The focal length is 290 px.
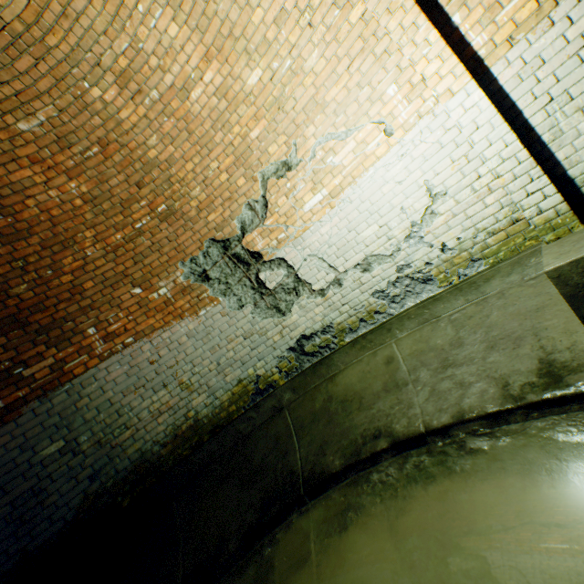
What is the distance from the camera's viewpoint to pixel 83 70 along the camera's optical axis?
2934 millimetres

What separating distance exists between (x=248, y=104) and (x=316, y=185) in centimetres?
123

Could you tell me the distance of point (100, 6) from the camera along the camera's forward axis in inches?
104

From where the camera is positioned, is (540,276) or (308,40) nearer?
(540,276)

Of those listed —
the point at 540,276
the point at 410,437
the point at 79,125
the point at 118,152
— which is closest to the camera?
the point at 410,437

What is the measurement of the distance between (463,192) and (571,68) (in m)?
1.10

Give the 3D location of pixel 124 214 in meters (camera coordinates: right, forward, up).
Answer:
(-2.24, 3.91, 1.03)

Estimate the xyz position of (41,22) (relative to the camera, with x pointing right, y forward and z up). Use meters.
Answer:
(-2.18, 2.54, 2.35)

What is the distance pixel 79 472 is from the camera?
3418mm

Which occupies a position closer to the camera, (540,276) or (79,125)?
(540,276)

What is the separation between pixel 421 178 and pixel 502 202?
2.63ft

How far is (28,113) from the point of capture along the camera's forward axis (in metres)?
2.97

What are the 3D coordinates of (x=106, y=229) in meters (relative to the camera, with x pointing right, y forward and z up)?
(-2.48, 3.89, 0.83)

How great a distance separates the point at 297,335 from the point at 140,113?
11.0 ft

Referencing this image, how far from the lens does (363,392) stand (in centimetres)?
338

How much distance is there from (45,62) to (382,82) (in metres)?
3.27

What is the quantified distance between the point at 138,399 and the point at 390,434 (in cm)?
319

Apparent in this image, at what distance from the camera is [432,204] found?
10.4 feet

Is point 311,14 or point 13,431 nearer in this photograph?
point 311,14

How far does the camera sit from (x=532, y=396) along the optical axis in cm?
197

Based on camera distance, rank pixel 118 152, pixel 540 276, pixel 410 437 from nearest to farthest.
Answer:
pixel 410 437 < pixel 540 276 < pixel 118 152

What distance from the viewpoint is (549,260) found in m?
2.25

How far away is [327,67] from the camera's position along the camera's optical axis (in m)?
3.12
